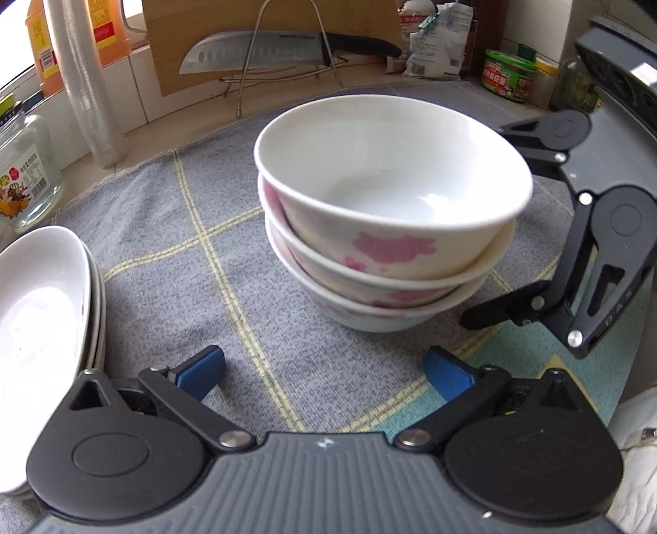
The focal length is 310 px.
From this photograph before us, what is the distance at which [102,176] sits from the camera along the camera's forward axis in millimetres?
267

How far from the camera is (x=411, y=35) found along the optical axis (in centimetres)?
37.3

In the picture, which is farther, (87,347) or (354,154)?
(354,154)

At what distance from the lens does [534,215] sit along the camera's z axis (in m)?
0.224

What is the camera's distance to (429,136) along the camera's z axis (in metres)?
0.145

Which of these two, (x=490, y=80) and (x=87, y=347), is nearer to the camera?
(x=87, y=347)

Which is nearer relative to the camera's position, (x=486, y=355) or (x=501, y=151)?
(x=501, y=151)

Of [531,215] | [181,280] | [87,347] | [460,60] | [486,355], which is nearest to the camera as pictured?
[87,347]

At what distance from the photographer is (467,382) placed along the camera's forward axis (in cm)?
10.0

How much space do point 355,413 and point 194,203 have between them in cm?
19.3

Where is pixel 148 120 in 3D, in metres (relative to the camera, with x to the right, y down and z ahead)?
(-0.249, -0.217, 0.336)

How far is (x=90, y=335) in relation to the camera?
114 millimetres

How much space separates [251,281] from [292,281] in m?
0.025

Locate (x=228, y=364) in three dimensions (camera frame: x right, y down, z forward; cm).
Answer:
(-5.1, 4.7, 15.0)

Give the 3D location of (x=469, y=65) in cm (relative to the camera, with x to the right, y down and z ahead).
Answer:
(27.9, -40.7, 43.9)

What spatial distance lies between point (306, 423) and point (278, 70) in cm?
43.5

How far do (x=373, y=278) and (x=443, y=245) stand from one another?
24mm

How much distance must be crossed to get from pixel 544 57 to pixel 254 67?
0.579m

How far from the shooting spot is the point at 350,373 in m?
0.150

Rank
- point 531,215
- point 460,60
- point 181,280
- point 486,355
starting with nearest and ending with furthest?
point 486,355
point 181,280
point 531,215
point 460,60

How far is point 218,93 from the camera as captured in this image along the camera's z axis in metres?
0.372

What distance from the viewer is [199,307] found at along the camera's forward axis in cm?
16.8

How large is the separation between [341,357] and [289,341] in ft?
0.094
